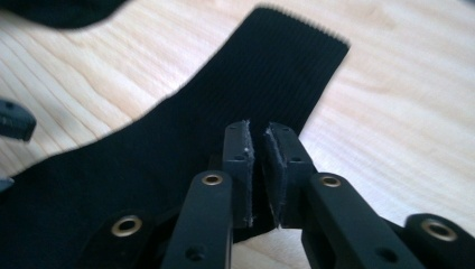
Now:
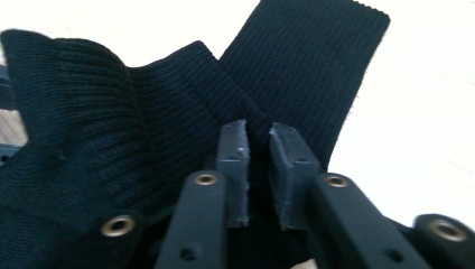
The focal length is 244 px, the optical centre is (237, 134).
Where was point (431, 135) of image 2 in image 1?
[348, 131]
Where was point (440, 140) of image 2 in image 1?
[355, 135]
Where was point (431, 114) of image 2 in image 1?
[349, 115]
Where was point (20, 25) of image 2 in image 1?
out of view
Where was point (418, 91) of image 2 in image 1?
[340, 96]
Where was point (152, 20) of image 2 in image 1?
[116, 33]
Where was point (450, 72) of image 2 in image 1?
[365, 81]
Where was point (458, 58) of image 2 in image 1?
[371, 71]
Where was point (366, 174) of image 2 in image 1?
hidden
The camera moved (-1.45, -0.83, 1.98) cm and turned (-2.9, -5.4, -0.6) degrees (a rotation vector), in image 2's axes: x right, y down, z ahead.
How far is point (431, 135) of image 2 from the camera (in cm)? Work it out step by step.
Same point in image 1: (348, 131)
Lens distortion: small
With the camera's turn undone = (348, 131) rotated by (2.9, 5.4, 0.6) degrees = (377, 120)
Shift in x = 377 - 431 = -54 px
Pixels from centre = 377 - 237 = 140 px
Depth = (focal length · move right - pixels from centre · move ahead) / shift = (244 · (-1.45) - 140 · 1.98) / (-54) = (-353.8 - 277.2) / (-54) = -631 / (-54) = 11.7 cm
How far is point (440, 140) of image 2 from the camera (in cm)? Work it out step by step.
Same point in image 1: (355, 135)
Lens distortion: small
With the camera's turn undone = (355, 135) rotated by (2.9, 5.4, 0.6) degrees = (385, 124)
Shift in x = 385 - 440 = -55 px
Pixels from centre = 385 - 237 = 148 px
Depth = (focal length · move right - pixels from centre · move ahead) / shift = (244 · (-1.45) - 148 · 1.98) / (-55) = (-353.8 - 293.04) / (-55) = -646.84 / (-55) = 11.8 cm
